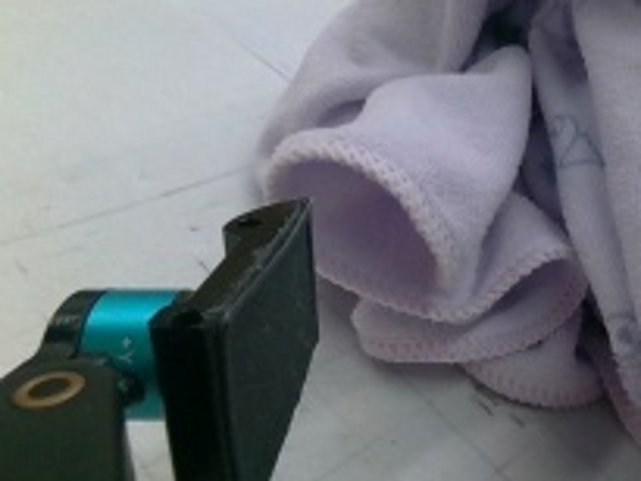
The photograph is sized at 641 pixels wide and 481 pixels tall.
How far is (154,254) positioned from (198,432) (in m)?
0.13

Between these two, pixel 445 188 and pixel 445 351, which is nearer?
pixel 445 188

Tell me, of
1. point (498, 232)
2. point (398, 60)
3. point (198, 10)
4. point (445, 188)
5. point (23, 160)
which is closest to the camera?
point (445, 188)

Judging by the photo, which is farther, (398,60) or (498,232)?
(398,60)

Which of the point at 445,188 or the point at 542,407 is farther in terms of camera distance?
the point at 542,407

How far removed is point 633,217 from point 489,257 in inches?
1.38

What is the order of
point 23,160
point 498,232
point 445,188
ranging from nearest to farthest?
point 445,188, point 498,232, point 23,160

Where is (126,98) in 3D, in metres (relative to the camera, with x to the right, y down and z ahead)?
(-0.067, -0.051, 0.259)

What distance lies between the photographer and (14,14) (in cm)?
30.1

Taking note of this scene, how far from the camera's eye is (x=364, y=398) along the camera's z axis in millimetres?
164

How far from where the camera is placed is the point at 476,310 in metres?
0.15

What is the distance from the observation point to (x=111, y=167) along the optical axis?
226 mm

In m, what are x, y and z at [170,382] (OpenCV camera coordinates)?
(-0.014, 0.014, 0.073)

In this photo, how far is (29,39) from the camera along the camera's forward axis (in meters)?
0.29

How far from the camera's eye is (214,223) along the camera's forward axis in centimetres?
20.9

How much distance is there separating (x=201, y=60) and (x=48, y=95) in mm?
61

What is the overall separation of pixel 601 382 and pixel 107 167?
0.16m

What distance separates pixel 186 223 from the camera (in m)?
0.21

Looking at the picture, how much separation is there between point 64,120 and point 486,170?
15.8 cm

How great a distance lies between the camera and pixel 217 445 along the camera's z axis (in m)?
0.07

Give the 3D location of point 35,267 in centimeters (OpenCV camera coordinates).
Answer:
(-7.1, 0.6, 19.1)

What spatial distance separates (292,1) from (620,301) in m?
0.26

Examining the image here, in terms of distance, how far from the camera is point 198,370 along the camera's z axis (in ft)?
0.23
